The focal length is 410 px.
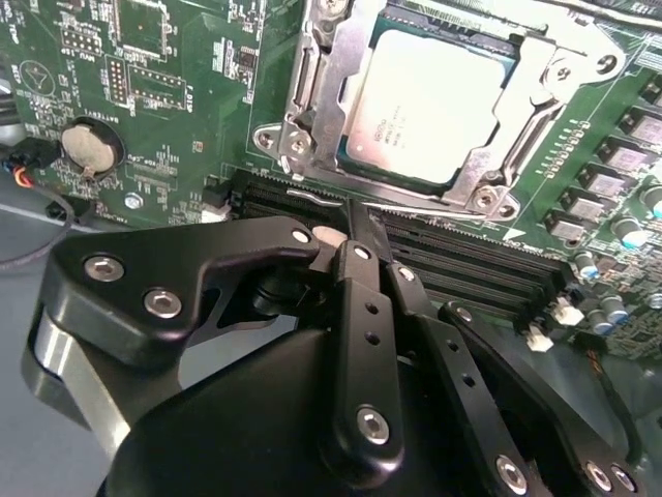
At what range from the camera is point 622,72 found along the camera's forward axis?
0.399ft

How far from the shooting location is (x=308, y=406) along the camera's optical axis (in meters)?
0.070

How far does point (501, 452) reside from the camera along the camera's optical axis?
0.069 m

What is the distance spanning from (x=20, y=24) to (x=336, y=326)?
14.8cm

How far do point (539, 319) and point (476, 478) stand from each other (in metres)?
0.132

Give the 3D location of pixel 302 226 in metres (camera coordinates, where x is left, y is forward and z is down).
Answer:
(0.008, 0.117, -0.006)

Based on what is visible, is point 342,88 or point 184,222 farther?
point 184,222

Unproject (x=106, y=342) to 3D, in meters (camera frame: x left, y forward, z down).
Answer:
(0.037, 0.067, 0.016)

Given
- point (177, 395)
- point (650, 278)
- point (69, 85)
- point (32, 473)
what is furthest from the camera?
point (650, 278)

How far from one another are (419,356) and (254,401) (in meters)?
0.044

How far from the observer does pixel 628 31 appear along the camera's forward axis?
11.4 cm

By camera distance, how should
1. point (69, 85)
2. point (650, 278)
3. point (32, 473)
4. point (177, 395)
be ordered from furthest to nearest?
1. point (650, 278)
2. point (69, 85)
3. point (32, 473)
4. point (177, 395)

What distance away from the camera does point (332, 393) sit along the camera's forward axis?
67mm

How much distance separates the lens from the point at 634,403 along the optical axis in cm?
18.8

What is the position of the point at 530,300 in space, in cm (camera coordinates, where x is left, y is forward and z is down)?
(-8.9, 18.1, 2.4)

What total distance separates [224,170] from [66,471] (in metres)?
0.112

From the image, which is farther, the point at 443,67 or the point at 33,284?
the point at 33,284

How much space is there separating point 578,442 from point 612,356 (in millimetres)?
155

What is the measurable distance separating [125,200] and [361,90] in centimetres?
11.4

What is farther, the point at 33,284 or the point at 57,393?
the point at 33,284

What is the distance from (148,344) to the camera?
6.5 cm

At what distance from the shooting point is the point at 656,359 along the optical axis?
0.203m

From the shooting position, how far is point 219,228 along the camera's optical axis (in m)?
0.097
